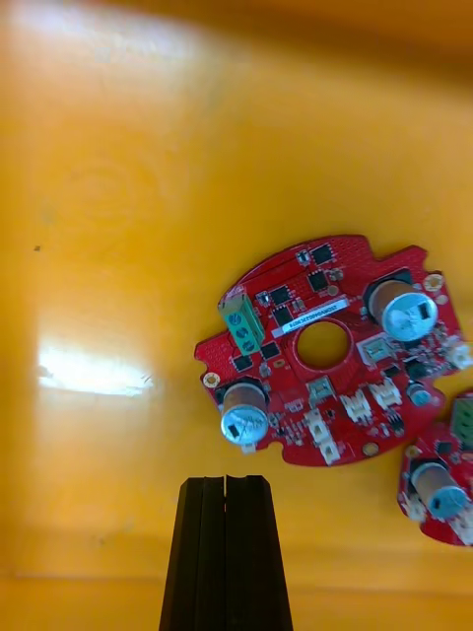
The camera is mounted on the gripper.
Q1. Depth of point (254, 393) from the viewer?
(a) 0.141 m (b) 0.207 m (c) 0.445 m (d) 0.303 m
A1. (a) 0.141 m

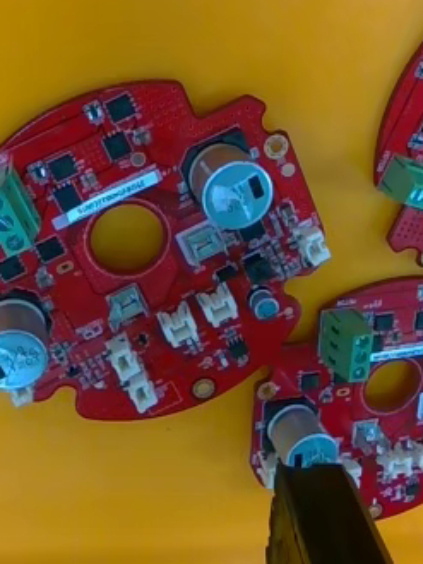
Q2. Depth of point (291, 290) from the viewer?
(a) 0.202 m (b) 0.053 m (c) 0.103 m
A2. (a) 0.202 m

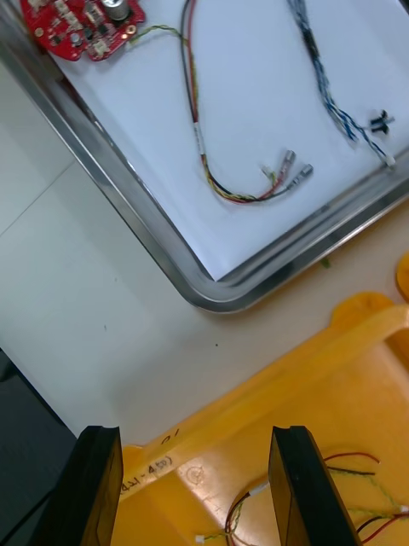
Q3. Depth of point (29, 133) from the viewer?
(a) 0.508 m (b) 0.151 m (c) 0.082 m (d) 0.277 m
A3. (d) 0.277 m

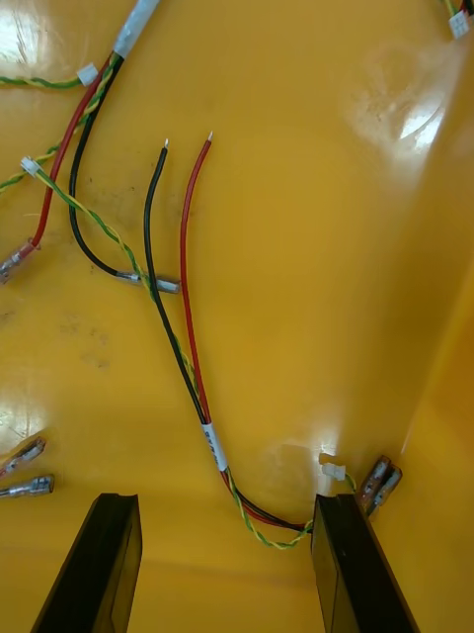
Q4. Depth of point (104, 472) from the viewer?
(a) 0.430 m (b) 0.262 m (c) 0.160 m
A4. (c) 0.160 m

